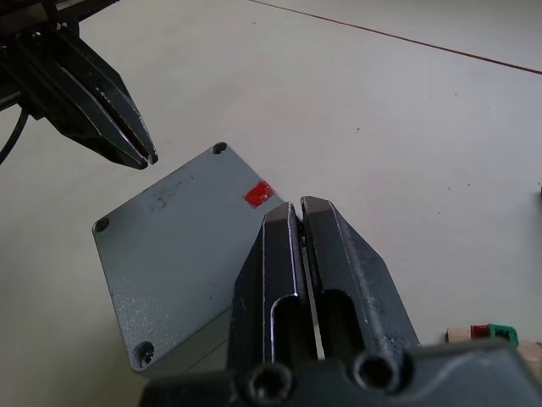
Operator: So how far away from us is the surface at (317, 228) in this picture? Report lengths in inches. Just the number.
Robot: 3.5
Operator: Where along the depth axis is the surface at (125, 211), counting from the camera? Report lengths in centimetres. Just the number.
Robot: 14.5
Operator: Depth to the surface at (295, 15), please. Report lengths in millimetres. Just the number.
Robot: 345
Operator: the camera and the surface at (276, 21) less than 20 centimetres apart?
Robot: no
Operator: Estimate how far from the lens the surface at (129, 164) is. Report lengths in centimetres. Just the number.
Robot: 14.0
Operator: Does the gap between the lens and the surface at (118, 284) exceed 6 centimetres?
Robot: yes
